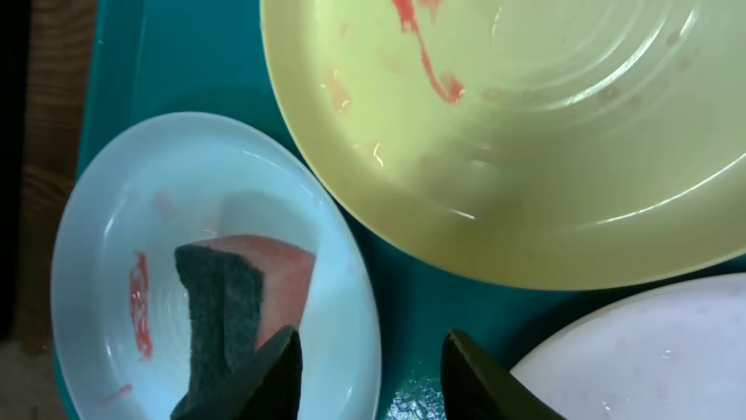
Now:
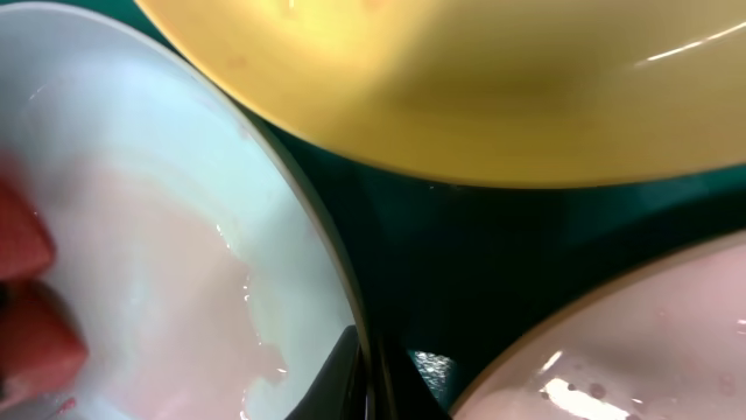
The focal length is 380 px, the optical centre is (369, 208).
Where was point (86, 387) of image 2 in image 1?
[161, 373]
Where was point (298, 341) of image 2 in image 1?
[350, 353]
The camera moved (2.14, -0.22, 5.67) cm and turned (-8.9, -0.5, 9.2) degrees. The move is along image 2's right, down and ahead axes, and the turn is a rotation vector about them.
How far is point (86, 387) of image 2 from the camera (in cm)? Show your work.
Same point in image 1: (161, 373)
Lens distortion: small
Without the rotation = (161, 373) rotated by (8.9, 0.5, -9.2) degrees = (200, 335)
Disparity in x = 200 - 86 = 114 px
Pixels from centre = 200 - 369 = -169 px
Depth = (focal length * move right - pixels from centre * move ahead) / disparity = (380 * 2.14 - (-169) * 5.67) / 114 = (813.2 - (-958.23)) / 114 = 1771.43 / 114 = 15.5 cm
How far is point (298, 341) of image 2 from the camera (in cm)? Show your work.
Same point in image 1: (350, 353)
Lens distortion: small
Without the rotation = (350, 353) rotated by (8.9, 0.5, -9.2) degrees = (372, 290)
Disparity in x = 372 - 298 = 74 px
Pixels from centre = 372 - 369 = 3 px
Depth = (focal length * move right - pixels from centre * move ahead) / disparity = (380 * 2.14 - 3 * 5.67) / 74 = (813.2 - 17.01) / 74 = 796.19 / 74 = 10.8 cm
